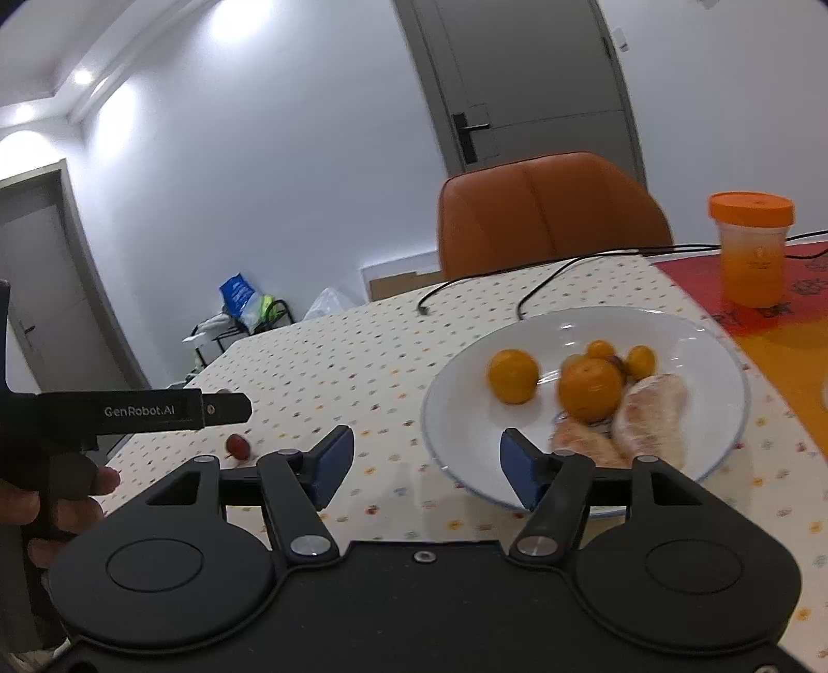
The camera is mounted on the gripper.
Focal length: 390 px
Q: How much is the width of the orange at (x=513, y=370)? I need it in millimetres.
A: 37 millimetres wide.
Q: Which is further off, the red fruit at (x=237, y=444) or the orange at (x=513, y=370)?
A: The red fruit, it's more distant.
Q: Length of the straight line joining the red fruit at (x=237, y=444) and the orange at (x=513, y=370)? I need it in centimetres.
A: It comes to 24.2 centimetres.
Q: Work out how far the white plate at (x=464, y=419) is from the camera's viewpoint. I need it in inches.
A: It's roughly 10.1 inches from the lens.
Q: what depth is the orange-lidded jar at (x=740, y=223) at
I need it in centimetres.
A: It's 26.1 centimetres away.
